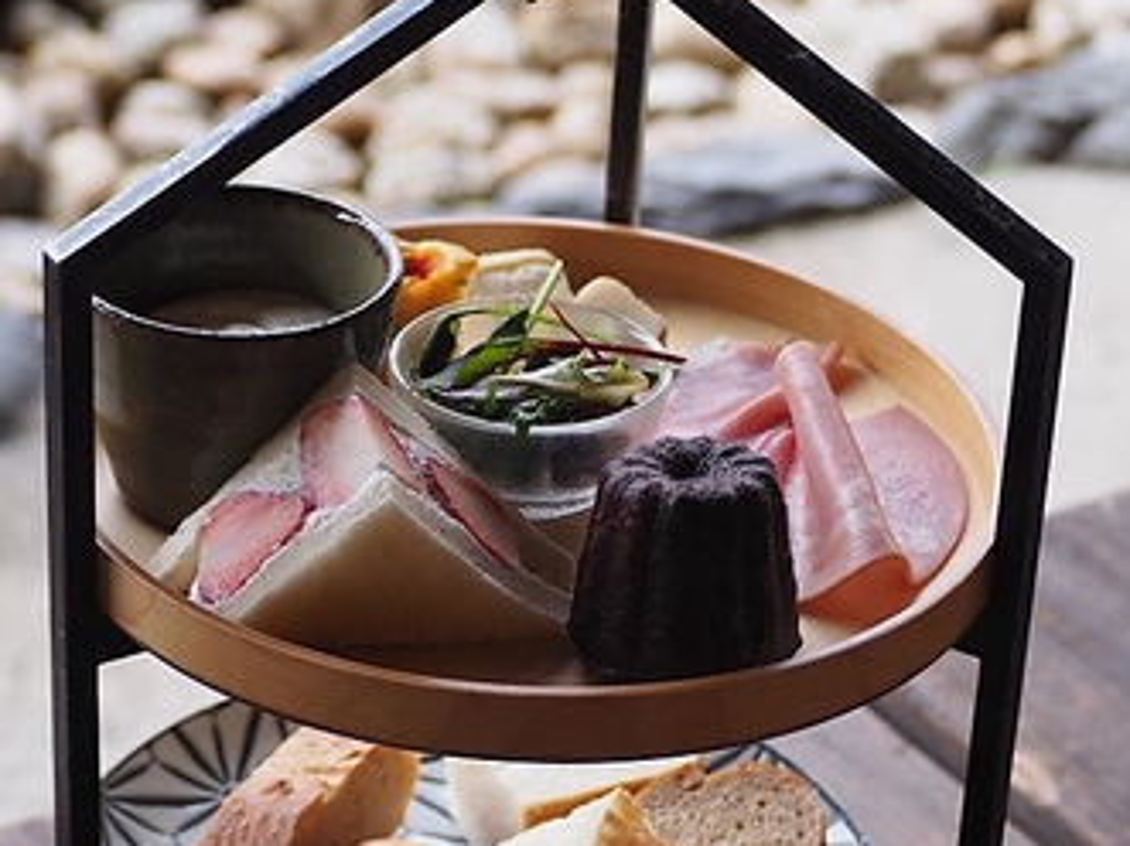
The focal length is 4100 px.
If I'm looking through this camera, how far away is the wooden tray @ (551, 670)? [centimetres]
95.9cm
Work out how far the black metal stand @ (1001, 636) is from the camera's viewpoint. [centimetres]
98.2cm
